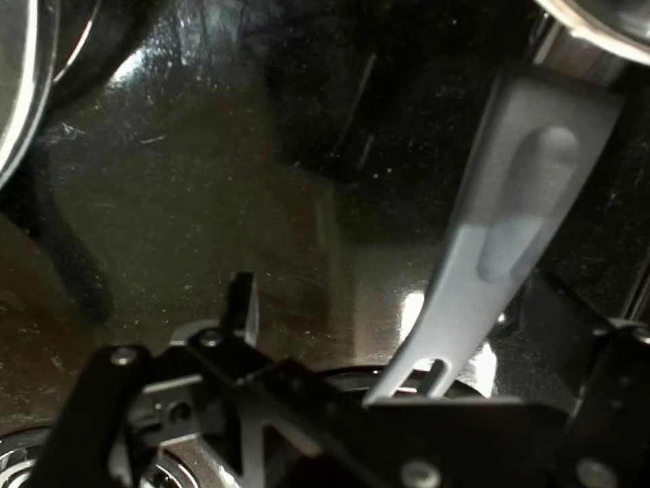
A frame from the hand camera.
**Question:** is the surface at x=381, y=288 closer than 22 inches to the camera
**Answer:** Yes.

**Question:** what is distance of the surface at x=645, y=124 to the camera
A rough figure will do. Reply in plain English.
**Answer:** 10 inches or so.

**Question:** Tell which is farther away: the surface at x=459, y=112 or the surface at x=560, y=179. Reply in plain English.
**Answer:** It's the surface at x=459, y=112.

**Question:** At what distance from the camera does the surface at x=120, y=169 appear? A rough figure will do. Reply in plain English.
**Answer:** Looks like 10 inches.

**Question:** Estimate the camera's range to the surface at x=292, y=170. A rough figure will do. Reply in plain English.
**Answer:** 10 inches or so.

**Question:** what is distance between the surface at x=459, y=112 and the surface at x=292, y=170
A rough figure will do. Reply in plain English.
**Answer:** Just about 3 inches.

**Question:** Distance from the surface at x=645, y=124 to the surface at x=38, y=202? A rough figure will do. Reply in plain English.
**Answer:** I get 12 inches.

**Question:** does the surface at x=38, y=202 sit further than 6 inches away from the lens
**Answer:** Yes.

